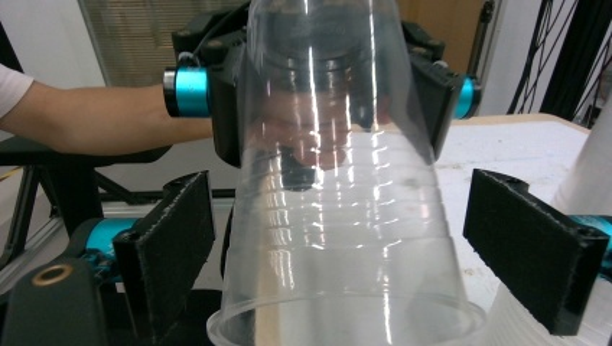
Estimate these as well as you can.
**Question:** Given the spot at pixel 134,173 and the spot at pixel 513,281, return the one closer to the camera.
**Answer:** The spot at pixel 513,281

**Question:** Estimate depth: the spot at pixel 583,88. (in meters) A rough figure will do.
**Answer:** 1.2 metres

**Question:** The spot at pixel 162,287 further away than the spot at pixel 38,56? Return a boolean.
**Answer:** False

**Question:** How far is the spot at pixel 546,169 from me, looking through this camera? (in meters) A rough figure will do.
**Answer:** 0.4 metres

